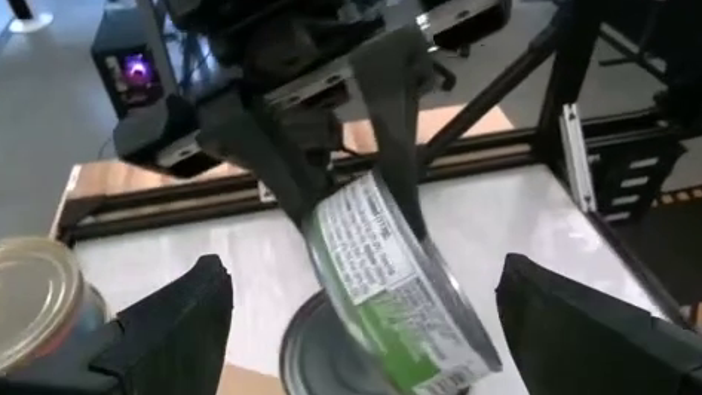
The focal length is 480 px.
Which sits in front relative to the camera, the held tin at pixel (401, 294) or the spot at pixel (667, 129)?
the held tin at pixel (401, 294)

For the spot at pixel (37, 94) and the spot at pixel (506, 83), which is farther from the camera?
the spot at pixel (37, 94)

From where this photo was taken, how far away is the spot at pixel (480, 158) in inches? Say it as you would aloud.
thirty inches

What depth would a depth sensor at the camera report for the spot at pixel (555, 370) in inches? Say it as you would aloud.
three inches

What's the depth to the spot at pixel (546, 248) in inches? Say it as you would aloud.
twenty-five inches

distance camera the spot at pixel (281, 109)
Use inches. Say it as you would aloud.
nine inches

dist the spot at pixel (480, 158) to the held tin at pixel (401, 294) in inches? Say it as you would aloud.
twenty-five inches

